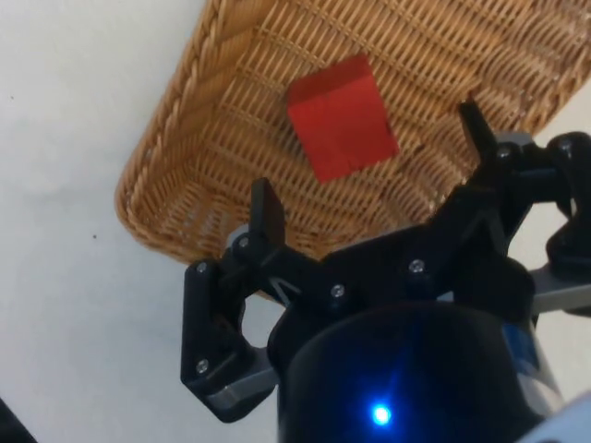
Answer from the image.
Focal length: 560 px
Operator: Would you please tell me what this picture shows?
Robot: A black robotic gripper with a glowing blue light is held over a brown woven basket with a red block inside, on a pale surface.
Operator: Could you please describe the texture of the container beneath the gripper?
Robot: It has a woven, wicker-like texture.
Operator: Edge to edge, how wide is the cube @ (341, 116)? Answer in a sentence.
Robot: The breadth of the cube @ (341, 116) is about 4.9 cm.
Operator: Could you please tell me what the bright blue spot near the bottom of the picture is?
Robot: It is a small glowing light on the black gripper.
